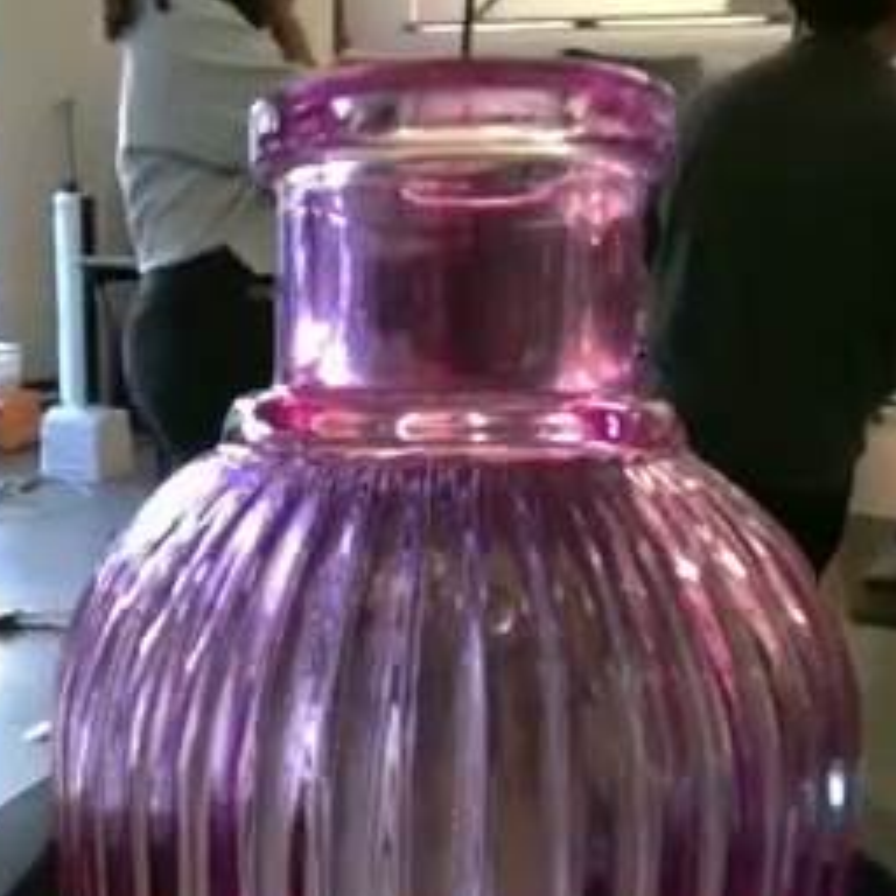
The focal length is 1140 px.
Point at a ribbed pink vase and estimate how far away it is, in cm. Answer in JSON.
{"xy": [460, 740], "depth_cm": 6.4}
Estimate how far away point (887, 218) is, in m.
1.58
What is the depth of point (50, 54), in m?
5.05
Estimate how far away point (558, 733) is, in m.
0.06
